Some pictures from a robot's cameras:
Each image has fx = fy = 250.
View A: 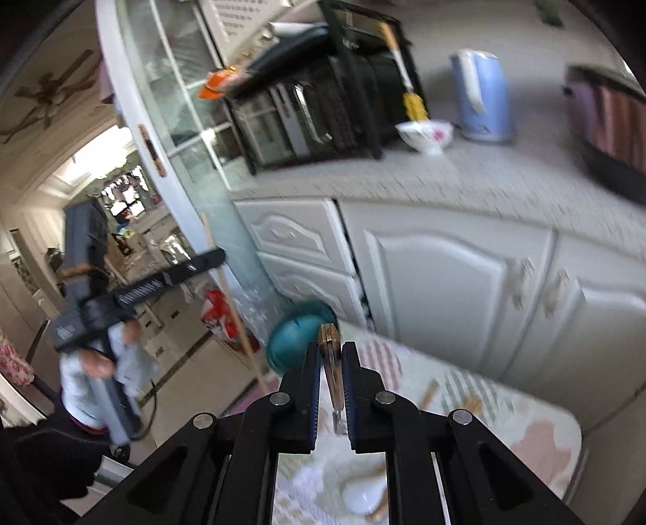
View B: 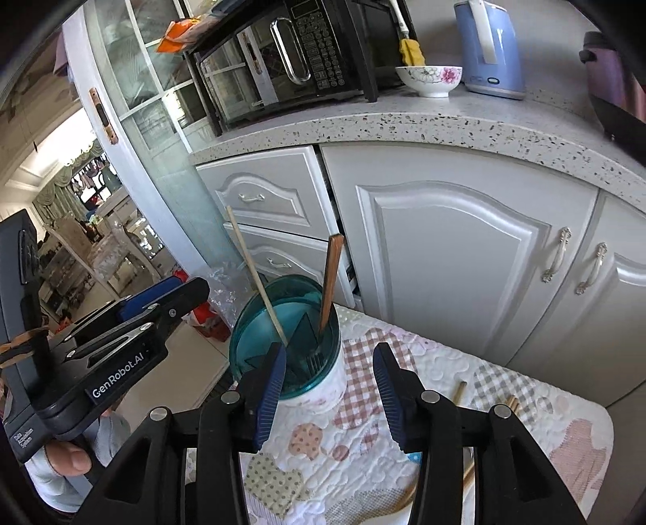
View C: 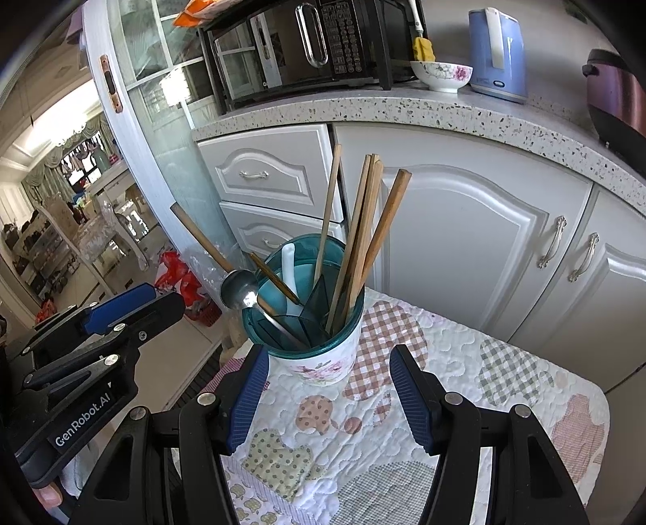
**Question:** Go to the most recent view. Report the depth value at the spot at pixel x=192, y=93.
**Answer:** Roughly 20.4 inches.

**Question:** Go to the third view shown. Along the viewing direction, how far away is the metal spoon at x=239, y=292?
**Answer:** Roughly 8.6 inches.

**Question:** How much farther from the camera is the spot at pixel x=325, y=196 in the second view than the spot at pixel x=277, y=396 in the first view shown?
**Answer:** 14.5 inches.

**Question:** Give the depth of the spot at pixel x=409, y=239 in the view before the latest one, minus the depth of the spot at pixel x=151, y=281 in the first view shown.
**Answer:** 10.9 inches.

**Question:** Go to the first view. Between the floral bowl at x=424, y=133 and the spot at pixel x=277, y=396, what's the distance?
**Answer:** Roughly 20.1 inches.

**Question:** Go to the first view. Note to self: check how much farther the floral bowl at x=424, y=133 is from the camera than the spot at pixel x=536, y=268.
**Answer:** Roughly 3.6 inches.

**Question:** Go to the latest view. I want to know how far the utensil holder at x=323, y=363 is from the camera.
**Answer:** Roughly 8.6 inches.

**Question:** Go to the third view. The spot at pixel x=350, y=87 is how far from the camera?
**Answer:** Roughly 16.4 inches.

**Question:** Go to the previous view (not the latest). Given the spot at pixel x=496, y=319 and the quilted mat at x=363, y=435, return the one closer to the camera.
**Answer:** The quilted mat at x=363, y=435.

